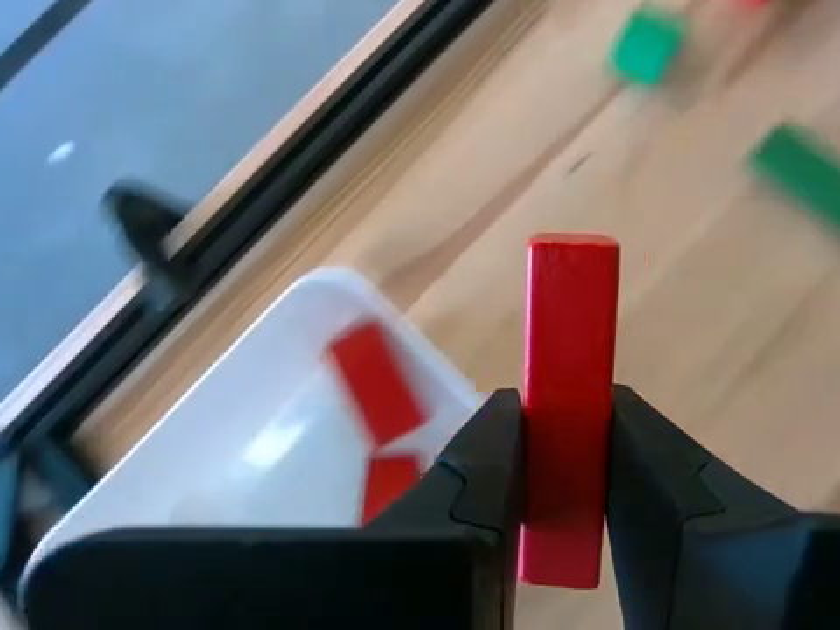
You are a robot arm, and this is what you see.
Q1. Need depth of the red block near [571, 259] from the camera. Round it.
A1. 9 cm

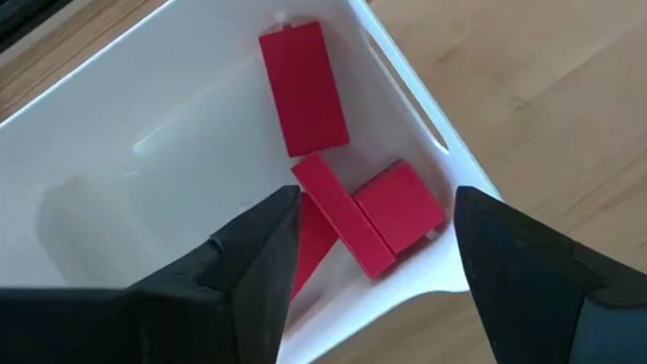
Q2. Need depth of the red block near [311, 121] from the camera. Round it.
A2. 21 cm

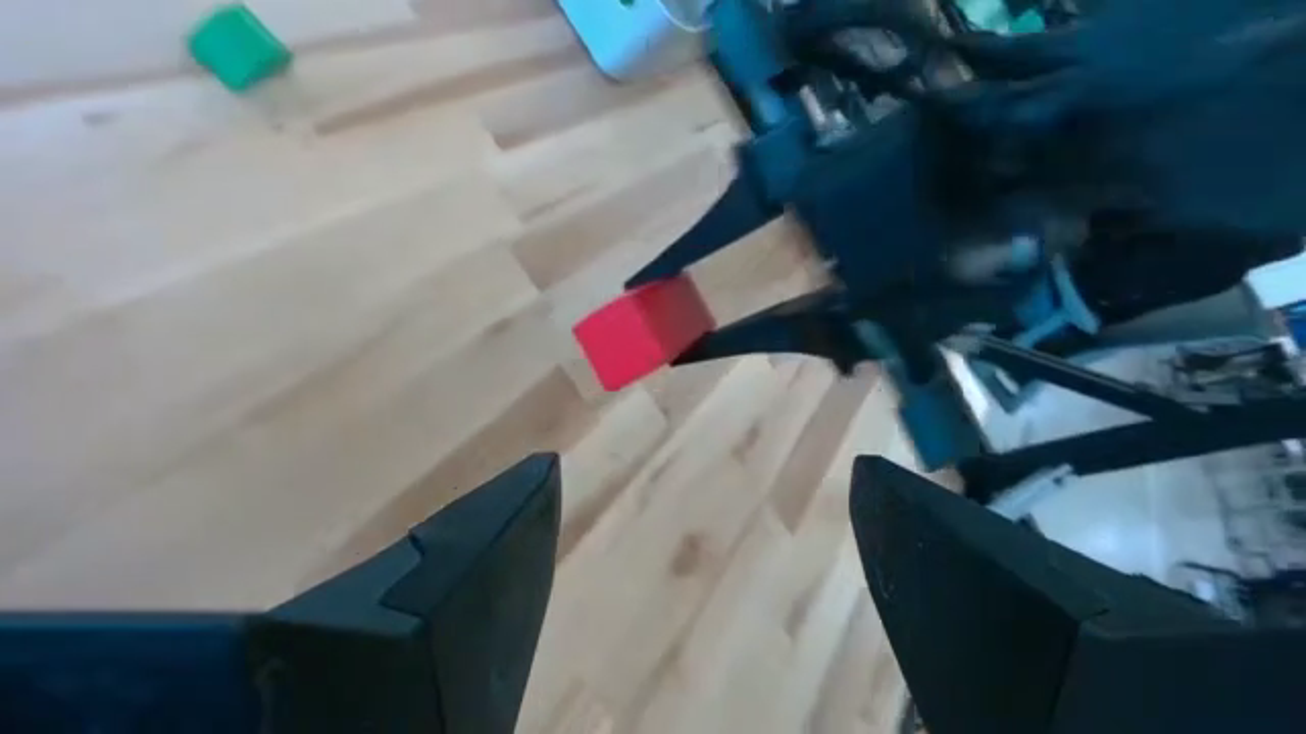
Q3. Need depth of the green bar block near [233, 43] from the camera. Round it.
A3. 32 cm

